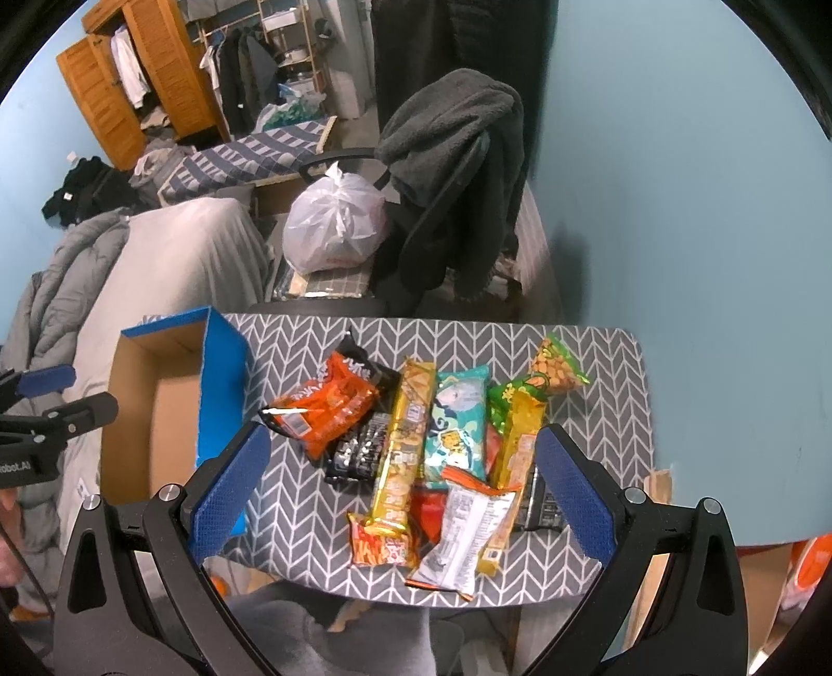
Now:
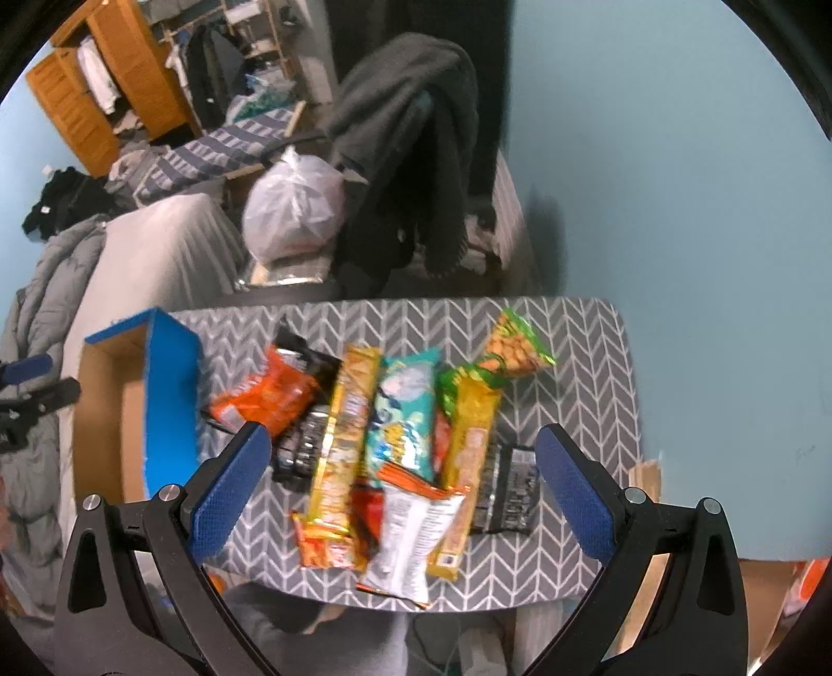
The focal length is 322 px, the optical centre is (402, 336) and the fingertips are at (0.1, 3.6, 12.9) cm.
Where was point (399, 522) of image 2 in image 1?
[462, 516]
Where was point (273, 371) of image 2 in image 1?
[336, 378]
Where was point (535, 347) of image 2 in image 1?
[573, 368]
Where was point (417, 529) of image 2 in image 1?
[478, 522]
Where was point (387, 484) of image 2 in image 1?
[451, 482]
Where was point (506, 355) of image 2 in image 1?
[550, 374]
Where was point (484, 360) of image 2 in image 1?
[531, 377]
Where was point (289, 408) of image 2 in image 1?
[352, 414]
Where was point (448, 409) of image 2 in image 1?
[495, 420]
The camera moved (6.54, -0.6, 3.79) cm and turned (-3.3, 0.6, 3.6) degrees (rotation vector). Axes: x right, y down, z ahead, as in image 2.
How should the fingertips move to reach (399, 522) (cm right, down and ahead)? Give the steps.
Same point in image 1: (462, 516)
Lens distortion: too large to triangulate
Estimated depth ≈ 23.6 cm
Right of the camera ≈ -0.2 cm
Down from the camera ≈ 15.5 cm
From the fingertips = (right, down, depth) - fingertips = (-0.2, 15.5, 23.6) - (0.1, 3.6, 12.9) = (-0.3, 11.9, 10.7) cm
Is that point where the fingertips would close? no
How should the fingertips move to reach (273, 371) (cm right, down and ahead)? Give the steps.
Same point in image 1: (336, 378)
Lens distortion: too large to triangulate
Estimated depth ≈ 33.6 cm
Right of the camera ≈ -14.3 cm
Down from the camera ≈ 3.9 cm
From the fingertips = (right, down, depth) - fingertips = (-14.3, 3.9, 33.6) - (0.1, 3.6, 12.9) = (-14.4, 0.3, 20.7) cm
Is that point where the fingertips would close? no
